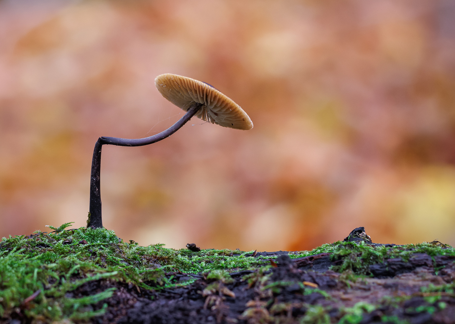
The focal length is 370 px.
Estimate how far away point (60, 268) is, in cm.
5.4
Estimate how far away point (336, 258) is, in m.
0.059
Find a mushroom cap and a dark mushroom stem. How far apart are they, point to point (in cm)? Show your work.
Mushroom cap: pixel (205, 97), depth ≈ 8.9 cm
Dark mushroom stem: pixel (123, 142), depth ≈ 8.1 cm
Gap in the image plane ≈ 2.1 cm
Depth gap = 8.9 − 8.1 = 0.8 cm
Distance = √(gap in the image plane² + depth gap²) = √(2.1² + 0.8²) = 2.2 cm
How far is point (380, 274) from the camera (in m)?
0.054
